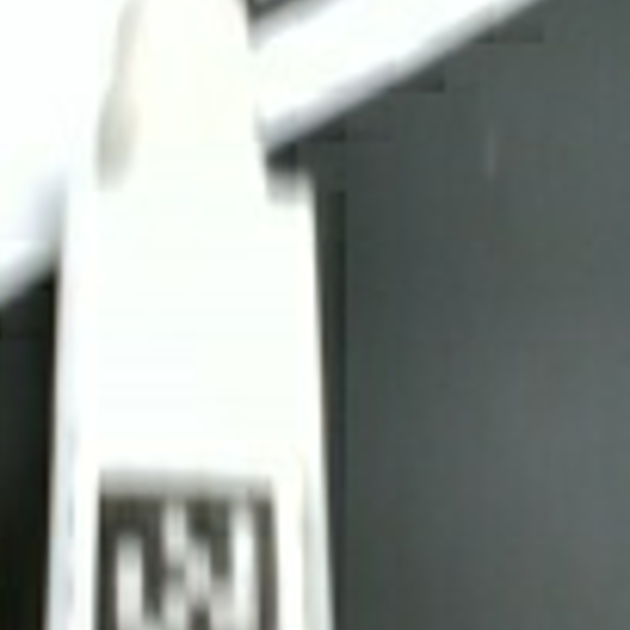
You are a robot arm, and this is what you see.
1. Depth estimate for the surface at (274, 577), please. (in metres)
0.10 metres
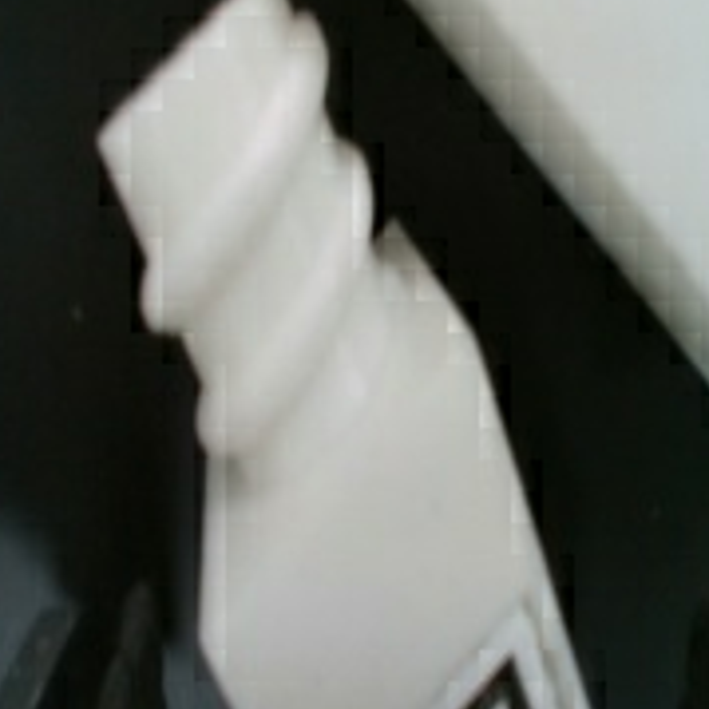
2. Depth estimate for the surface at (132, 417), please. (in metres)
0.08 metres
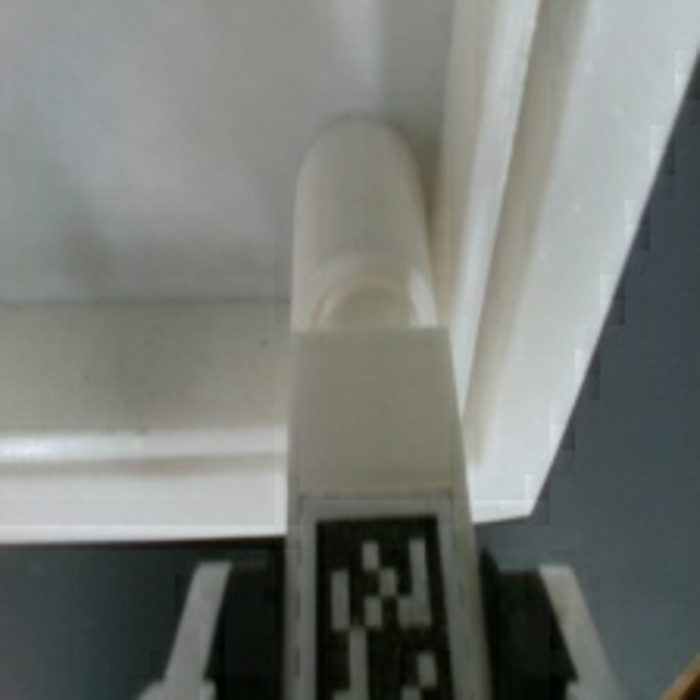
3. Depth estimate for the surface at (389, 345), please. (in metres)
0.08 metres
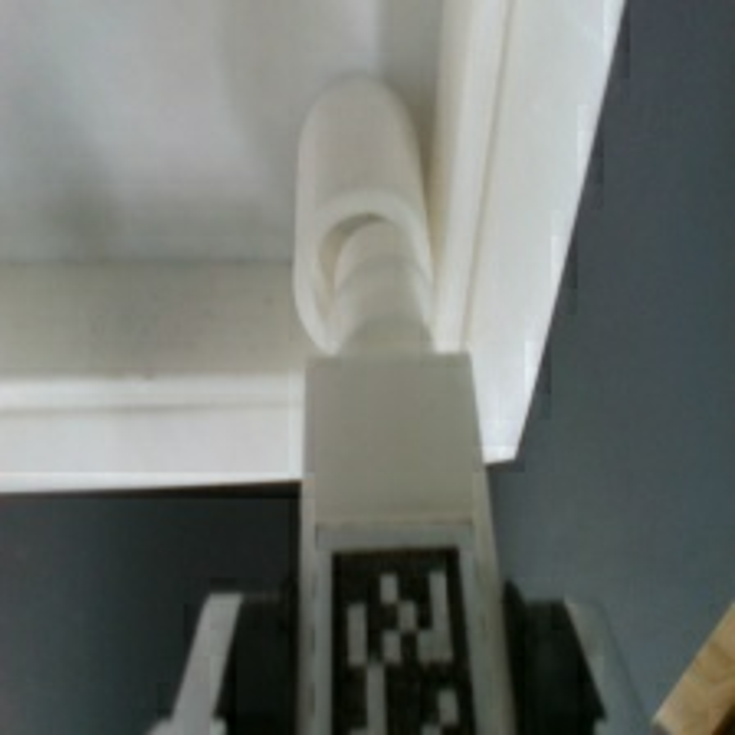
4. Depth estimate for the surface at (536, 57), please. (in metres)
0.10 metres
